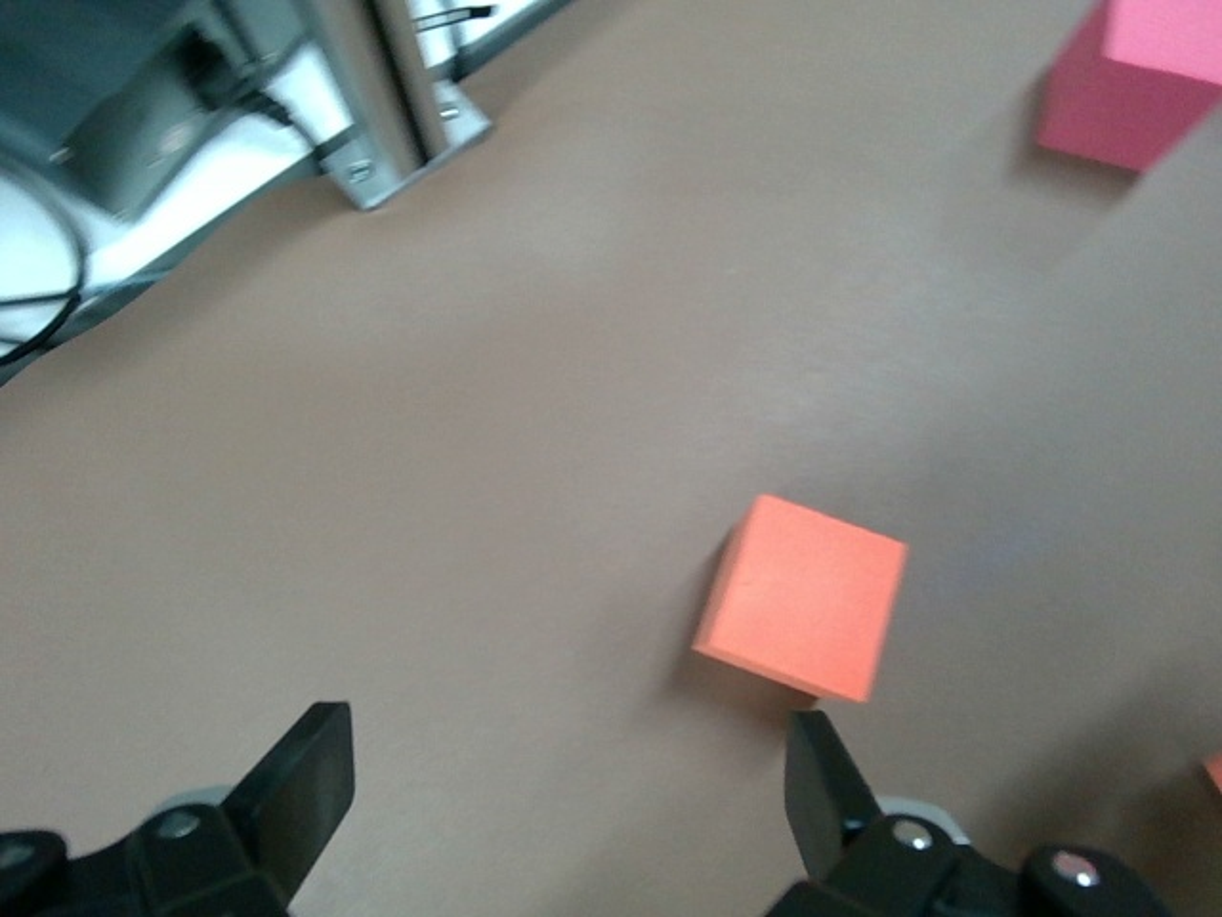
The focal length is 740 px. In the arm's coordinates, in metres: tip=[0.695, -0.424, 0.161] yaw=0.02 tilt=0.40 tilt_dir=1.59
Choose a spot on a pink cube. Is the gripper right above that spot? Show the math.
Pink cube: at (1135, 81)
Spot straight below the gripper: (596, 726)
Gap right in the image ≈ 0.264 m
Gap up in the image ≈ 0.287 m
Image right, in the arm's axes = (cos(yaw), sin(yaw)) = (cos(0.02), sin(0.02)) = (1.000, 0.020)
Image up, in the arm's axes = (-sin(yaw), cos(yaw)) = (-0.020, 1.000)
Move = gap right · image right + gap up · image up = 0.264 · (1.000, 0.020) + 0.287 · (-0.020, 1.000) = (0.258, 0.292) m
New position = tip + move = (0.695, -0.424) + (0.258, 0.292) = (0.953, -0.132) m
Distance to move = √(0.258² + 0.292²) = 0.390 m
Lined up (within 0.02 m)? 0.390 ≥ 0.02, so no
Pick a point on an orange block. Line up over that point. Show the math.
Orange block: at (808, 581)
Spot straight below the gripper: (596, 726)
Gap right in the image ≈ 0.082 m
Gap up in the image ≈ 0.051 m
Image right, in the arm's axes = (cos(yaw), sin(yaw)) = (cos(0.02), sin(0.02)) = (1.000, 0.020)
Image up, in the arm's axes = (-sin(yaw), cos(yaw)) = (-0.020, 1.000)
Move = gap right · image right + gap up · image up = 0.082 · (1.000, 0.020) + 0.051 · (-0.020, 1.000) = (0.081, 0.053) m
New position = tip + move = (0.695, -0.424) + (0.081, 0.053) = (0.776, -0.371) m
Distance to move = √(0.081² + 0.053²) = 0.097 m
Already lined up (within 0.02 m)? 0.097 ≥ 0.02, so no
